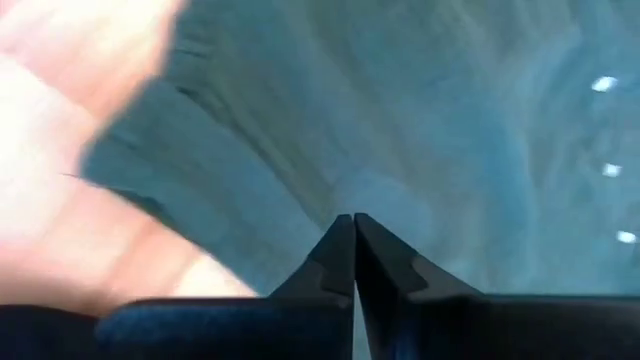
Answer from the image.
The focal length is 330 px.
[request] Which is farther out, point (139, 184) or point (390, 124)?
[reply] Point (390, 124).
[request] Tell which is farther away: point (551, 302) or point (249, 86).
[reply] Point (249, 86).
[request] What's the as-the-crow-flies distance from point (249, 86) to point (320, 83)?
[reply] 3.3 centimeters.
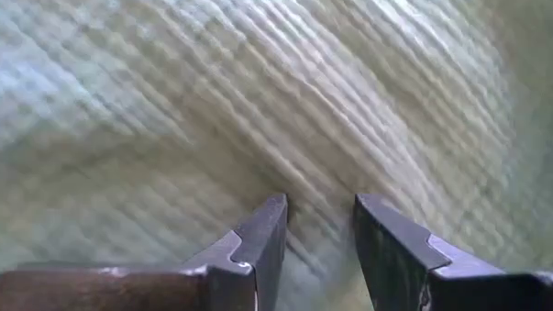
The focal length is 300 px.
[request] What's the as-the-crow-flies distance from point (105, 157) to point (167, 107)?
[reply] 2.6 centimeters.
